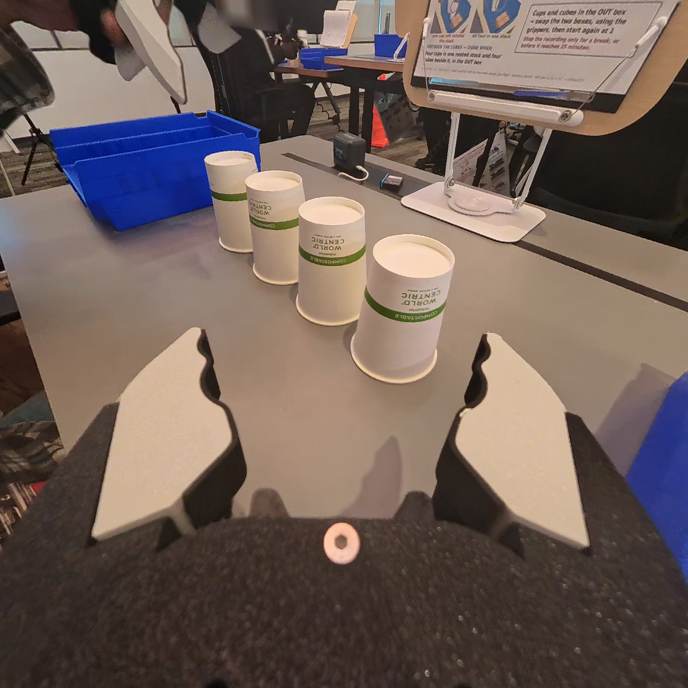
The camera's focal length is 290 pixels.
<question>From where the camera stands, is pixel (670,219) or pixel (365,500) closer? Answer in a sentence.</question>
<answer>The closer one is pixel (365,500).</answer>
<question>Give the depth of pixel (647,357) relative to the camera. Answer in centimeters. No need to be exact. Answer in a sentence.</question>
<answer>I'd estimate 30 centimetres.</answer>
<question>quick q: pixel (15,516) farther from cam than pixel (657,629)? Answer yes or no.</question>
<answer>yes</answer>
